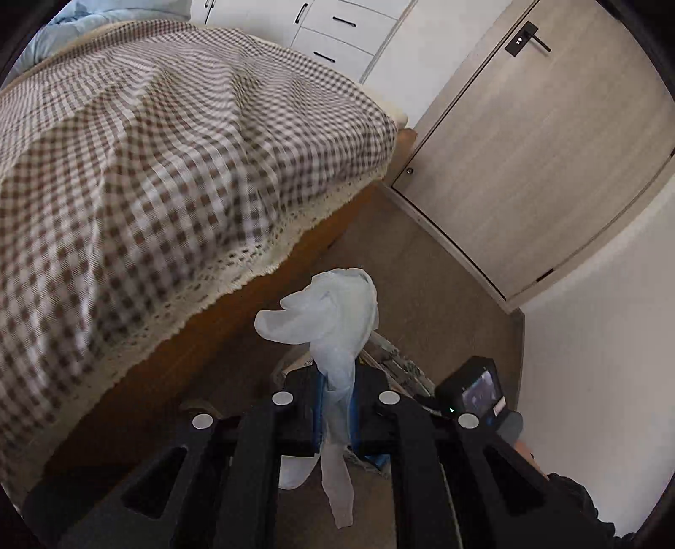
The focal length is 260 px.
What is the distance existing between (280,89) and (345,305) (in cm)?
31.2

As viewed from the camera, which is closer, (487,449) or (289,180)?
(487,449)

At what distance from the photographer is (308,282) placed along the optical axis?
2.302 ft

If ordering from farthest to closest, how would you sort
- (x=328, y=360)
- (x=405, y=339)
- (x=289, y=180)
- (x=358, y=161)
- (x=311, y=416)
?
1. (x=405, y=339)
2. (x=358, y=161)
3. (x=289, y=180)
4. (x=328, y=360)
5. (x=311, y=416)

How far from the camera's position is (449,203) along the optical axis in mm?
981

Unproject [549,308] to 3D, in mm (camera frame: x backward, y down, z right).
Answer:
(-866, 110, 969)

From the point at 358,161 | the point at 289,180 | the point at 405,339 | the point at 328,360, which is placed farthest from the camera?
the point at 405,339

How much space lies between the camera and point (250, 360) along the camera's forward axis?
0.53 m

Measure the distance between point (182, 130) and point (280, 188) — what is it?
0.10 metres

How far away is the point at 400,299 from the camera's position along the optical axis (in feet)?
2.67

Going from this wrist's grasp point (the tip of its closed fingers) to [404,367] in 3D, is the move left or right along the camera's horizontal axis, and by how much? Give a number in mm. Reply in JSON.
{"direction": "right", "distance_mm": 133}

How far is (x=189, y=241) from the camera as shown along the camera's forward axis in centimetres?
14.3

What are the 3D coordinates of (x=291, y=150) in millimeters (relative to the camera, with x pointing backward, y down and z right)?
(-202, -115, -37)

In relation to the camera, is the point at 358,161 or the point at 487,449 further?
the point at 358,161

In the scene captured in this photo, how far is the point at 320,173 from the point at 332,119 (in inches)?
3.75

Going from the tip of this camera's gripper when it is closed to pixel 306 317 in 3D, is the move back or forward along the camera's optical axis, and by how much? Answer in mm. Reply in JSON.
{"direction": "back", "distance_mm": 24}

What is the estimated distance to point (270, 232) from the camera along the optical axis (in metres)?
0.20

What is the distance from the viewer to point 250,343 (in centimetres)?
55.3

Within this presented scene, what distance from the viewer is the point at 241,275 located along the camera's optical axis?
0.20m

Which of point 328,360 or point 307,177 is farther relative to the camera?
point 307,177

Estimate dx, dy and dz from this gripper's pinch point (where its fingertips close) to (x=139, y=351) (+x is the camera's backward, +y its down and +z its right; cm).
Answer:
(-0.9, 1.2, -13.5)

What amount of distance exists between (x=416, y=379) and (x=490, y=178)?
0.83 meters

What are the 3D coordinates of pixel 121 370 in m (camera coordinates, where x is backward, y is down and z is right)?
(-0.133, 0.062, -0.154)

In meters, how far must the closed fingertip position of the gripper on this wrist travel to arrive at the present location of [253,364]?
0.46

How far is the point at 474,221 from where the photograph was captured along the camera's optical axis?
37.73 inches

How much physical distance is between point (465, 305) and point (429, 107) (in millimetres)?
796

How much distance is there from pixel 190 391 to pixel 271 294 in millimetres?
269
